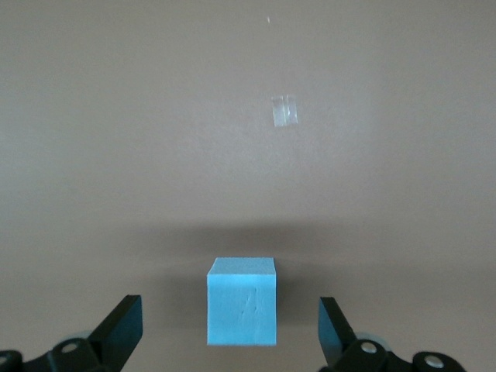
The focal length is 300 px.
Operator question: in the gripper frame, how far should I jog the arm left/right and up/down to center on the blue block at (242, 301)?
right: 0.004 metres / down: 0.031 metres
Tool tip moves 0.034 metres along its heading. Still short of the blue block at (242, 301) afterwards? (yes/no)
yes
